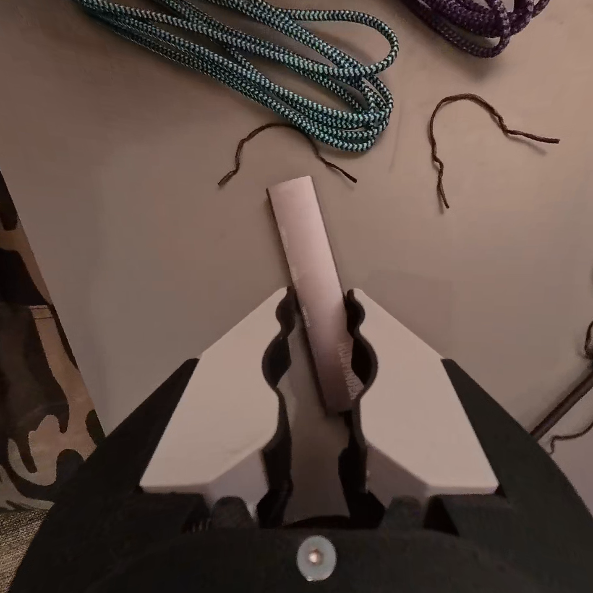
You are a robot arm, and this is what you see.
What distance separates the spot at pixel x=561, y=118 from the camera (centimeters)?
14.7 centimeters
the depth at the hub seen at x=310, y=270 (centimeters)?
15.2 centimeters
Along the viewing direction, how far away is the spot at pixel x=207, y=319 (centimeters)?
16.4 centimeters
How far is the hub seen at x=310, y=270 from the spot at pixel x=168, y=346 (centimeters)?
7.8 centimeters
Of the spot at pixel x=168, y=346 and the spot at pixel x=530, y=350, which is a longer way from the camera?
the spot at pixel x=168, y=346
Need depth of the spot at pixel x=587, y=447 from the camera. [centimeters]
13.3 centimeters
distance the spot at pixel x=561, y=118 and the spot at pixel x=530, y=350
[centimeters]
10.3 centimeters
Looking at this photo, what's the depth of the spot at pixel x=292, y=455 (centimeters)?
15.2 centimeters
